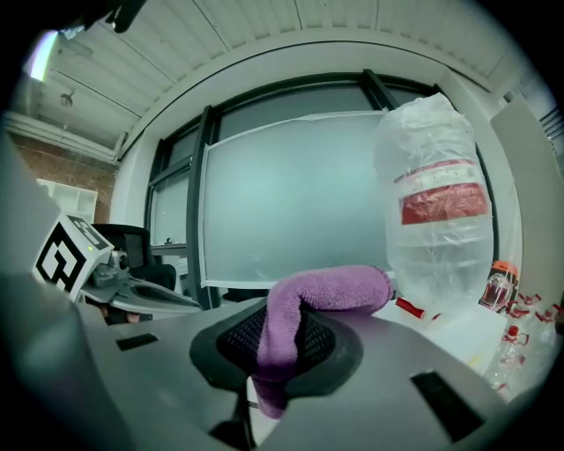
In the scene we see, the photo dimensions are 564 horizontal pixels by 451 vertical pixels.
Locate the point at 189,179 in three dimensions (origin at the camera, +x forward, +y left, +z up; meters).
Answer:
(0.975, 0.812, 0.430)

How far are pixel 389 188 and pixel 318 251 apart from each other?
588 millimetres

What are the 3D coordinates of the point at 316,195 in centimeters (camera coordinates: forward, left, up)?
(80.6, -21.5, 21.1)

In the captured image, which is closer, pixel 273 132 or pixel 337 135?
pixel 337 135

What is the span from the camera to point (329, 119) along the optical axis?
31.93 inches

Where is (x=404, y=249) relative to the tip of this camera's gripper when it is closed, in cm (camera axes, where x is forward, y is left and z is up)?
(9.8, -24.6, 1.2)

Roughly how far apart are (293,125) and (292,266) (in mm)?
1043

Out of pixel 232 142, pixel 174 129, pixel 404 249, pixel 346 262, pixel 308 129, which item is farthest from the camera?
pixel 174 129

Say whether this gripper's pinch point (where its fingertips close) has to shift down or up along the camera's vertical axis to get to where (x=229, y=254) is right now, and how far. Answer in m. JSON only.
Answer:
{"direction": "down", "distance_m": 0.136}

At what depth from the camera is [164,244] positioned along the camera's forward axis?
1085 millimetres

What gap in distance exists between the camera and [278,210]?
863 millimetres

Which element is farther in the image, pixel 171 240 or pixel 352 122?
pixel 171 240

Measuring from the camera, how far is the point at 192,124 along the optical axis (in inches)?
48.34

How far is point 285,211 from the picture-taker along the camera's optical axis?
33.47 inches

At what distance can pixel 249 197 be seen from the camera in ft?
3.03

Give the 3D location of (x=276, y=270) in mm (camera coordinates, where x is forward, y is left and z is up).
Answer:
(839, 41, -274)

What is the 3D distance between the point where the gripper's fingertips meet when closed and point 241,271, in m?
0.89

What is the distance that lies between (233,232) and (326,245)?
0.64 meters

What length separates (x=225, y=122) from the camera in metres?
1.14

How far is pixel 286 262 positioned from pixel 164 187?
1652 millimetres

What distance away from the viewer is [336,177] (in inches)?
30.78

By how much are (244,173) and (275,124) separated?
0.49 meters

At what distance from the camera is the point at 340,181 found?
0.77 metres

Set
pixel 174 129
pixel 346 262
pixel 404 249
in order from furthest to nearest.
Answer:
pixel 174 129
pixel 346 262
pixel 404 249

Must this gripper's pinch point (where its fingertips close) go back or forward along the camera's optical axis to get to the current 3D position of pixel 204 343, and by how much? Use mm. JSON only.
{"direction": "back", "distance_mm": 63}

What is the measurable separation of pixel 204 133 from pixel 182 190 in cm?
61.0

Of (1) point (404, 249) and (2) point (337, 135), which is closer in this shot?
(1) point (404, 249)
